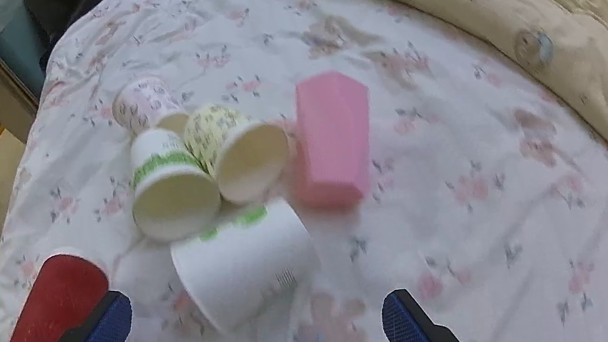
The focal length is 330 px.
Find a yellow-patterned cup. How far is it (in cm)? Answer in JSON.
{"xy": [241, 151], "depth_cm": 23.9}
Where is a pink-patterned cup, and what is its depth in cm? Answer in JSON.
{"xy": [144, 105], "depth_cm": 28.9}
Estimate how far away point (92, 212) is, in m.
0.317
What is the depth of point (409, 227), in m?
0.229
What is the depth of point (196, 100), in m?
0.352
